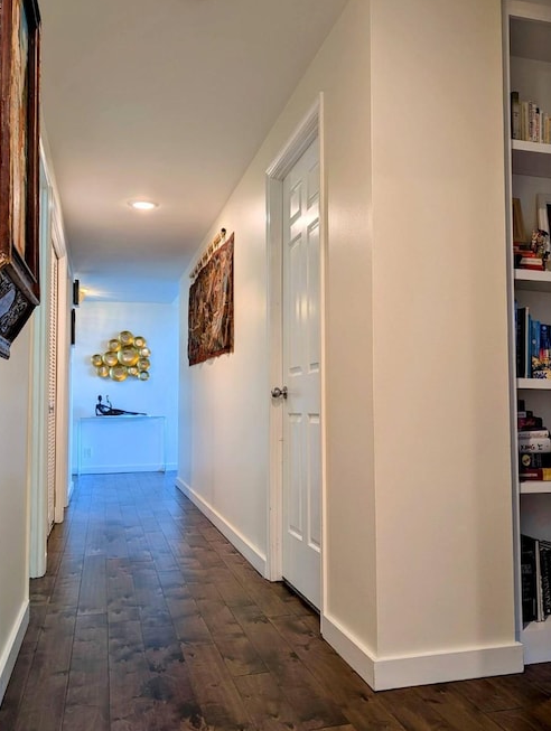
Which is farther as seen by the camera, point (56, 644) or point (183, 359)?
point (183, 359)

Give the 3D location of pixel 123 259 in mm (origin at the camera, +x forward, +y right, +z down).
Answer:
(6450, -1424, -1000)

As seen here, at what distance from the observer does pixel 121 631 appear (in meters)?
2.64

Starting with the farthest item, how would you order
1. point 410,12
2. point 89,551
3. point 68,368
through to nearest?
point 68,368 → point 89,551 → point 410,12

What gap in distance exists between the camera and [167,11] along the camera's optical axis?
7.86 feet

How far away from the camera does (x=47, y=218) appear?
12.2 ft

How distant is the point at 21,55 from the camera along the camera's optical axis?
186 centimetres

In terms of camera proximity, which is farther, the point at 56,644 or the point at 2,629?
the point at 56,644

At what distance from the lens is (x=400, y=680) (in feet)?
6.77

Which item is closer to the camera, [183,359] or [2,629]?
[2,629]

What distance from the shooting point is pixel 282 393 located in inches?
130

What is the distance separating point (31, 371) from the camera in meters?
3.01

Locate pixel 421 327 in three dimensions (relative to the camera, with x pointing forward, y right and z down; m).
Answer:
(2.17, 0.47, -0.12)

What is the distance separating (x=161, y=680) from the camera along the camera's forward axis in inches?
85.3

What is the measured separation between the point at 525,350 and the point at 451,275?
42 centimetres

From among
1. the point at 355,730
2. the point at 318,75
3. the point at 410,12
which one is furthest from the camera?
the point at 318,75

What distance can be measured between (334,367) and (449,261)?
0.56 meters

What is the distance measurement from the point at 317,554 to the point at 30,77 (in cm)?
201

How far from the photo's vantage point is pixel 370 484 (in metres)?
2.14

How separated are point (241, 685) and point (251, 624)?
587mm

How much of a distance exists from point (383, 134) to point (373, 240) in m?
0.34

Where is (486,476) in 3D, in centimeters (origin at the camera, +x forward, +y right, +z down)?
(220, 69, 36)

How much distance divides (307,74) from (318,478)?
1686 millimetres
